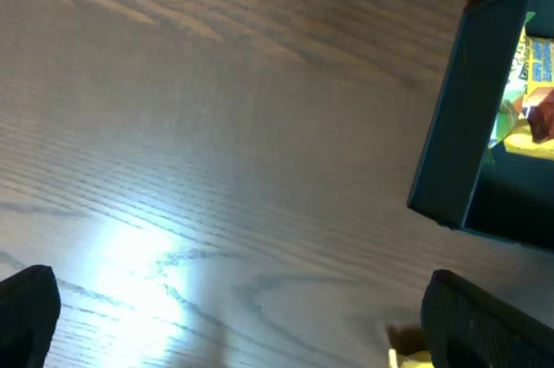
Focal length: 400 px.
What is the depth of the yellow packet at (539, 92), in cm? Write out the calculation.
Physical size ≈ 9.8 cm
Edges: (530, 156), (548, 40)
Size in pixels = √((548 − 530)² + (156 − 40)²) = 117 px
Depth = focal length × physical size ÷ size in pixels = 400 × 9.8 ÷ 117 = 33.5 cm
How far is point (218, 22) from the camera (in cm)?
35.2
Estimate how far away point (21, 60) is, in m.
0.354
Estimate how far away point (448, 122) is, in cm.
33.1
